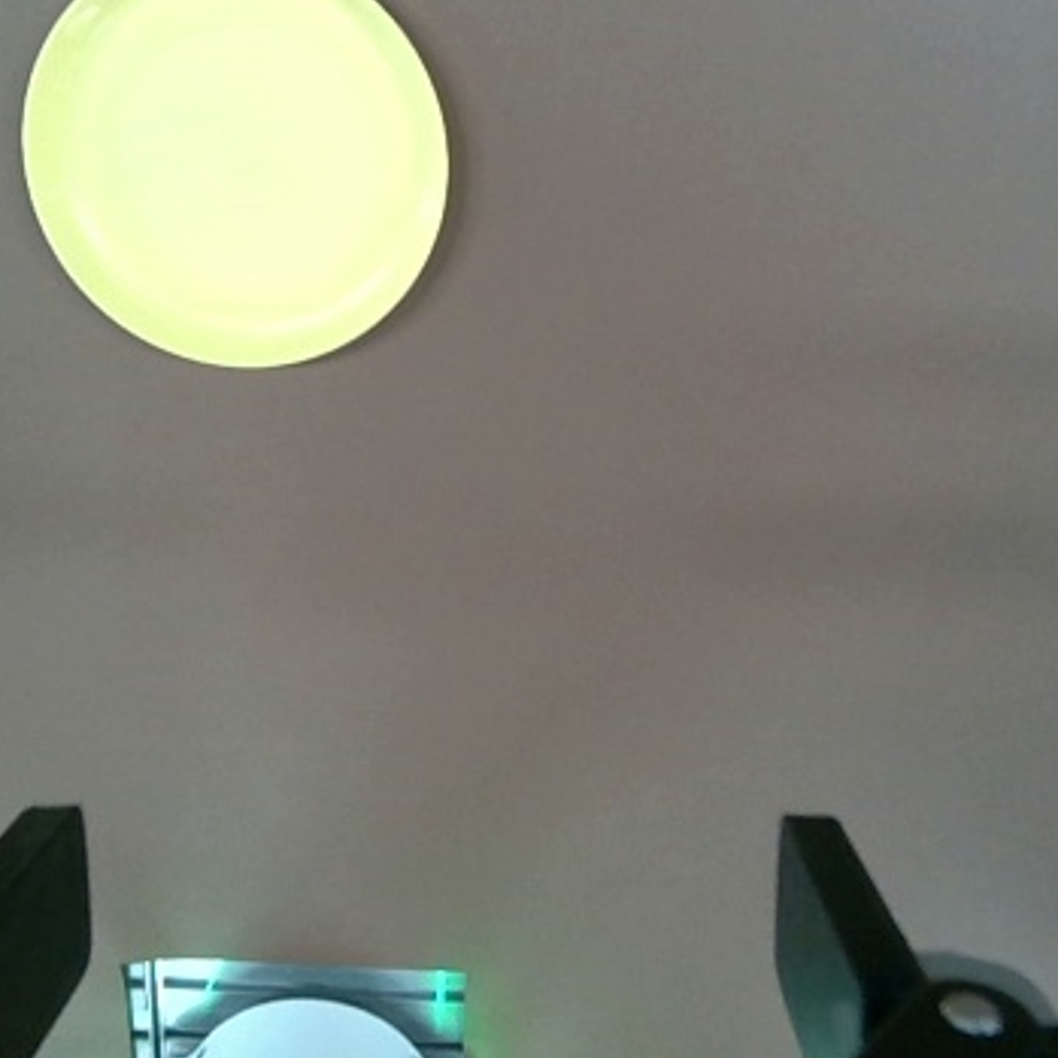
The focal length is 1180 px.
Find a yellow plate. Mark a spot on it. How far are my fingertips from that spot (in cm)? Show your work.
Where the fingertips would meet: pixel (445, 844), depth ≈ 16.4 cm
Yellow plate: pixel (234, 147), depth ≈ 52.4 cm
Ahead = object depth - fingertip depth = 52.4 - 16.4 = 36.0 cm
Right of the fingertips ≈ -11.8 cm
Down from the fingertips ≈ -18.1 cm
Distance = √(ahead² + right² + down²) = √(36.0² + (-11.8)² + (-18.1)²) = 42.0 cm
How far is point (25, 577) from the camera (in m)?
0.597
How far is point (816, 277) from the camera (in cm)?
54.7
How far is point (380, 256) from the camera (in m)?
0.537
